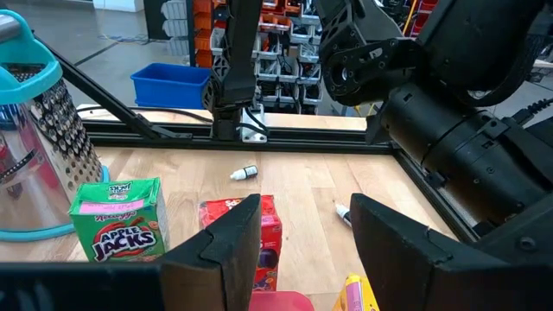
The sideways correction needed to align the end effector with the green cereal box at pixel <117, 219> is 6.4 in left.
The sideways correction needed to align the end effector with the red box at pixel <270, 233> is 0.7 in left.
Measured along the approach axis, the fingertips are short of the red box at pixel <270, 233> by 4.8 in.
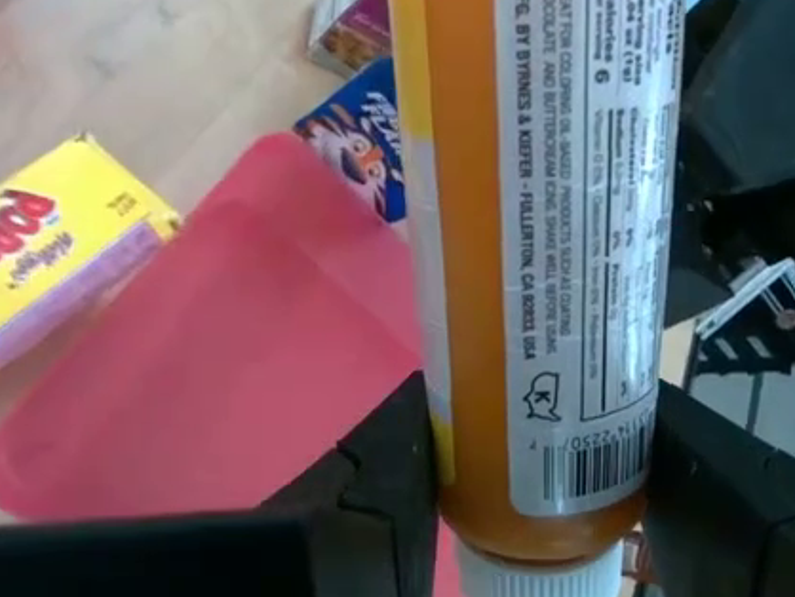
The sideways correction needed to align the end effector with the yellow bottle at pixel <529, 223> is 0.2 in left.
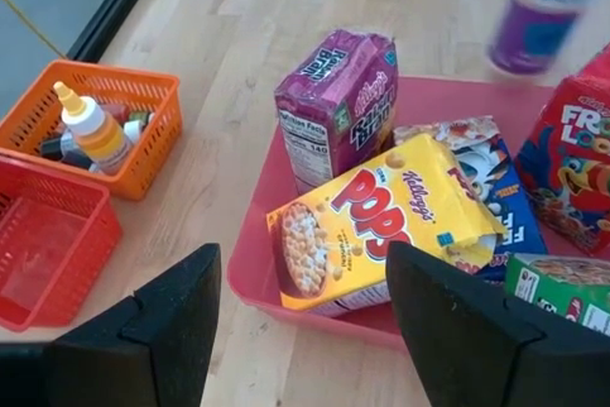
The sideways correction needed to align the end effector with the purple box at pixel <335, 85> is 1.2 in right.
